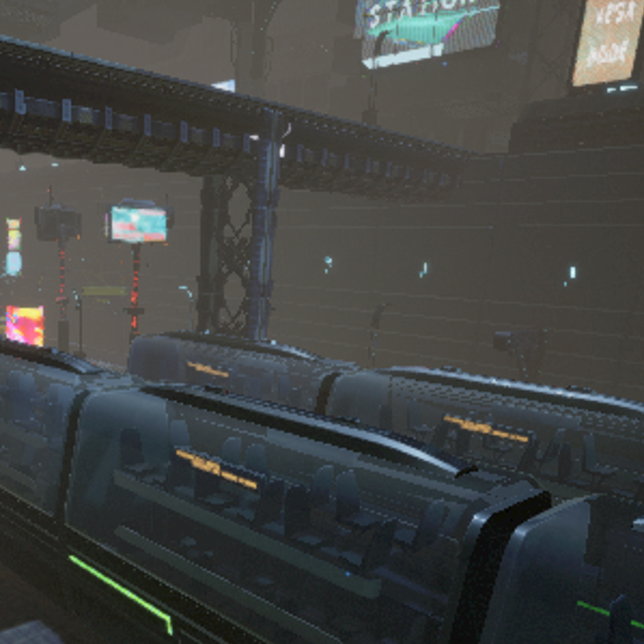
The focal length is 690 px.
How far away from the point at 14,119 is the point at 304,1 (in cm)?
4680

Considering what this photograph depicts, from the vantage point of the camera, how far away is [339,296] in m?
38.9

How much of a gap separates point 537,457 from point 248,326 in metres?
11.9

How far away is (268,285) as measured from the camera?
25.3 metres

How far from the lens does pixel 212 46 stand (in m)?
66.2

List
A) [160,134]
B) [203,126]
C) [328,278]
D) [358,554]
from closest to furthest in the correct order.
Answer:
[358,554], [160,134], [203,126], [328,278]

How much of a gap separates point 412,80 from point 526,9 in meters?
6.69

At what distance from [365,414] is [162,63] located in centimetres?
6072

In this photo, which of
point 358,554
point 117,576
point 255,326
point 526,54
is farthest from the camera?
point 526,54

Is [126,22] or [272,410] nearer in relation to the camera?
[272,410]

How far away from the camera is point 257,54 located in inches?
1871

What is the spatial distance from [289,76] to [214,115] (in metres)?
40.5

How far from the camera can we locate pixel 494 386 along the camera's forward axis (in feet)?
51.6

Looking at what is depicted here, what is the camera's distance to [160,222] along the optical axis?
30.6m

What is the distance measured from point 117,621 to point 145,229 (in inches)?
842

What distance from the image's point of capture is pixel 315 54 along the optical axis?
63.0 m

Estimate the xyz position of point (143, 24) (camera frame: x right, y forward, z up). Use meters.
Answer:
(-13.31, 53.24, 20.88)

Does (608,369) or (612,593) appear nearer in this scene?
(612,593)

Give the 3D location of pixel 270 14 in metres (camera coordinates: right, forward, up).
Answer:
(-3.74, 46.84, 18.16)

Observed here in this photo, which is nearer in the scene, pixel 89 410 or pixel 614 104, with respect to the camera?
pixel 89 410

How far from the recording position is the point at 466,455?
1550cm

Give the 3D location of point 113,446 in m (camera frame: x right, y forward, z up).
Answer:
(-4.17, 13.16, -2.46)

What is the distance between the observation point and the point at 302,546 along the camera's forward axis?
9.51 metres
